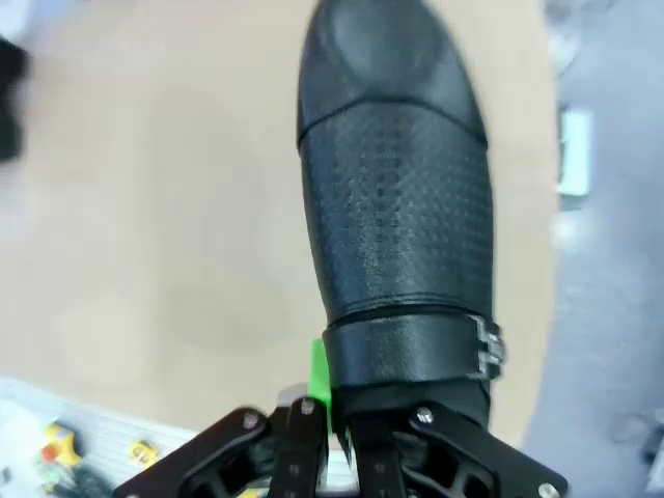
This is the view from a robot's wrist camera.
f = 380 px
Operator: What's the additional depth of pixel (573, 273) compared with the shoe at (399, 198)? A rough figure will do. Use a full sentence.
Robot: In this image, pixel (573, 273) is behind the shoe at (399, 198) by roughly 1053mm.
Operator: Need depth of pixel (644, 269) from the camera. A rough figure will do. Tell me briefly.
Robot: The photo places pixel (644, 269) at a depth of 1128mm.
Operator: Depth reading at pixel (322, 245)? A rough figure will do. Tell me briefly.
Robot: In this image, the depth of pixel (322, 245) is roughly 125mm.
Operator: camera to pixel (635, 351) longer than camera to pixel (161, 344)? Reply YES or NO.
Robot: YES.
